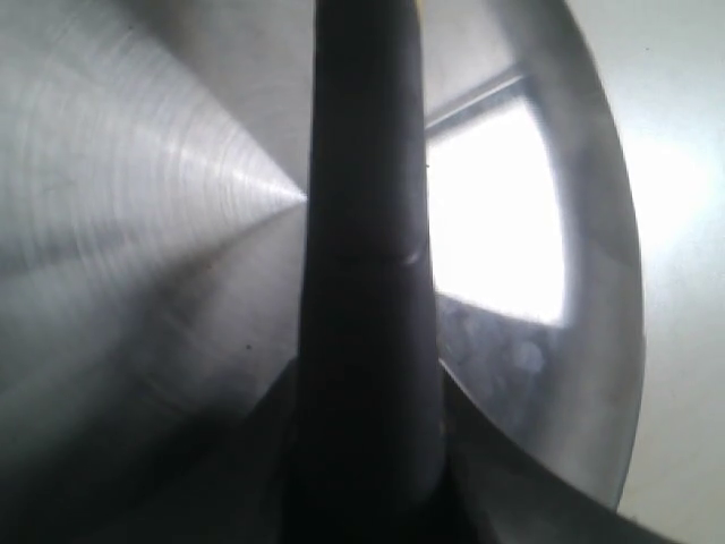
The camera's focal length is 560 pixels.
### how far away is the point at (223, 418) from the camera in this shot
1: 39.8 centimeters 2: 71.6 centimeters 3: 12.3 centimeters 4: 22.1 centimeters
3

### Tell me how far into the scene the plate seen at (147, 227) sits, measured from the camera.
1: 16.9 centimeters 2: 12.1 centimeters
2

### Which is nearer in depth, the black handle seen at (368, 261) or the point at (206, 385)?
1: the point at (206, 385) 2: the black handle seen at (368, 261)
2

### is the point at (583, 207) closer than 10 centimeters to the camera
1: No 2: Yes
1

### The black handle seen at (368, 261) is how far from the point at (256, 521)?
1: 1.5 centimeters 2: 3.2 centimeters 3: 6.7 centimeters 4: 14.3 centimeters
2

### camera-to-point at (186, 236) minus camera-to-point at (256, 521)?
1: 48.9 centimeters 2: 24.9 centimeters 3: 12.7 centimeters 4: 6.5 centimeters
4

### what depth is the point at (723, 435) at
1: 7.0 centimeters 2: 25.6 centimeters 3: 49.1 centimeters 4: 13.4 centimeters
2

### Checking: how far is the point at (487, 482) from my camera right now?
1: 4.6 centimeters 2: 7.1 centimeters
2

